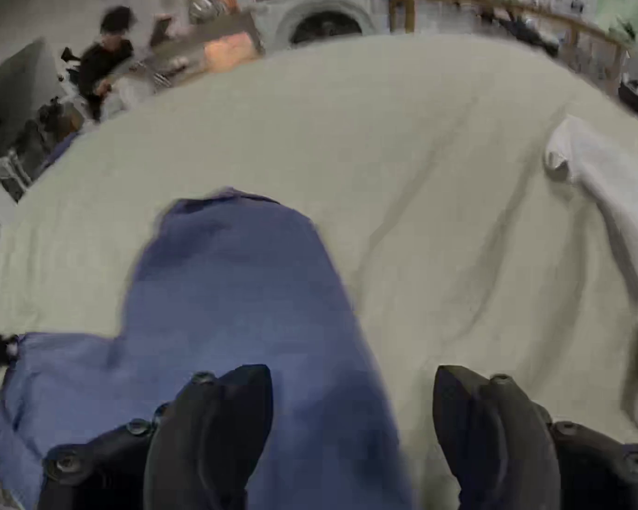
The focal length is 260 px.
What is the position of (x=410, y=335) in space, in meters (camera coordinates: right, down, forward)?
(0.049, 0.045, 0.135)

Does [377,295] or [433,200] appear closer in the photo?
[377,295]

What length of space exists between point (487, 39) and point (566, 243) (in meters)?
0.78

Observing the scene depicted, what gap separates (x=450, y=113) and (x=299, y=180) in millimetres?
192

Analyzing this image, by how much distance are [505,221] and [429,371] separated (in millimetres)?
120

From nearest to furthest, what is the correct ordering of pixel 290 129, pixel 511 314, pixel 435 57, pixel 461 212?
pixel 511 314, pixel 461 212, pixel 290 129, pixel 435 57

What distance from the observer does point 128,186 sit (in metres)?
0.32

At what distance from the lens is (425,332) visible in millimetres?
134

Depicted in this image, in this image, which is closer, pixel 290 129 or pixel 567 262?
pixel 567 262

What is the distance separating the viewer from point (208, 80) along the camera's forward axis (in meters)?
0.58

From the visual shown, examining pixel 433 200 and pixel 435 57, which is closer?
pixel 433 200

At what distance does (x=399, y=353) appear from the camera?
13.2 cm

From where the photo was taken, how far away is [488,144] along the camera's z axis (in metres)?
0.21

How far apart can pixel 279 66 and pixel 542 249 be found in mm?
593

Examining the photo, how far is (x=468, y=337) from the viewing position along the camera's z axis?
0.12 metres

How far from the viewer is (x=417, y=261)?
159 millimetres

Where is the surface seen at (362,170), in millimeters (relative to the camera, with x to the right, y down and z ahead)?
(37, -73, 218)

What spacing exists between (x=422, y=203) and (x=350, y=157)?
86 mm

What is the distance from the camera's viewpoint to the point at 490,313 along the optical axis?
12.8 centimetres

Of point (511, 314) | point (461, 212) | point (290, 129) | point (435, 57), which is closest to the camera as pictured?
point (511, 314)

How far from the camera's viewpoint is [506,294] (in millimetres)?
131

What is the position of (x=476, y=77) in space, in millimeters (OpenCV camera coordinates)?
(241, -286, 305)

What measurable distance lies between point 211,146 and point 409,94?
0.27 metres
